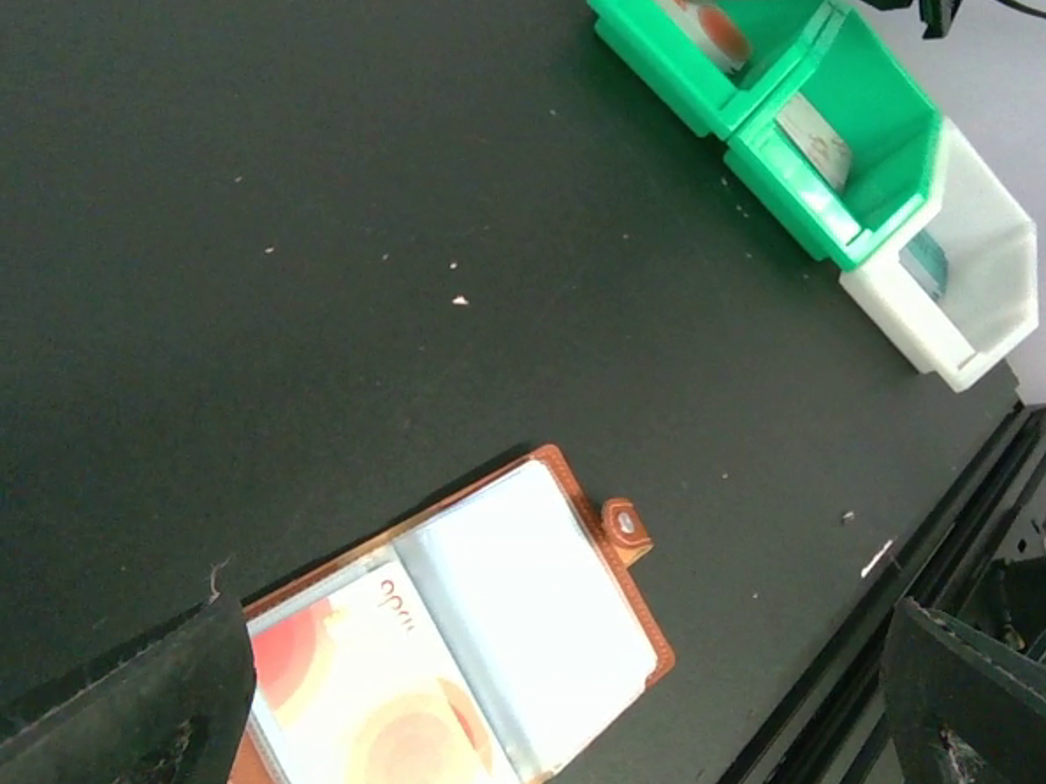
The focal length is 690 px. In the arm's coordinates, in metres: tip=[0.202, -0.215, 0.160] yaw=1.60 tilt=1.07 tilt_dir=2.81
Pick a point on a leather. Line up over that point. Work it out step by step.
Leather: pixel (619, 535)
Going straight down, the gripper lands at: (305, 715)
Gap right in the image: about 0.099 m
Gap up in the image: about 0.068 m
Image right, in the arm's axes = (cos(yaw), sin(yaw)) = (cos(1.60), sin(1.60)) = (-0.029, 1.000)
Image up, in the arm's axes = (-sin(yaw), cos(yaw)) = (-1.000, -0.029)
Move = gap right * image right + gap up * image up = 0.099 * (-0.029, 1.000) + 0.068 * (-1.000, -0.029) = (-0.071, 0.097) m
New position = tip + move = (0.202, -0.215) + (-0.071, 0.097) = (0.131, -0.118) m
Length of the move = sqrt((-0.071)^2 + 0.097^2) = 0.120 m
Lined up to begin with (within 0.02 m)? 0.120 >= 0.02, so no
